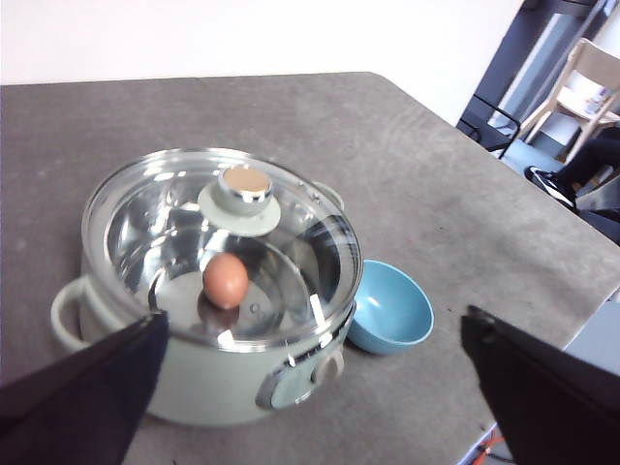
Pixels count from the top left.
camera depth of the brown egg at x=225, y=279 (m): 0.411
farther from camera (the point at x=274, y=74 vs the steamer at x=208, y=292): point at x=274, y=74
the point at x=279, y=149 farther than the point at x=161, y=260 by (m): 0.315
the point at x=148, y=241 camera range (m): 0.430
distance from camera to the point at x=395, y=437 (m): 0.439
viewer distance to the point at x=524, y=299 (m): 0.661
the point at x=100, y=281 depth from viewpoint (m): 0.316
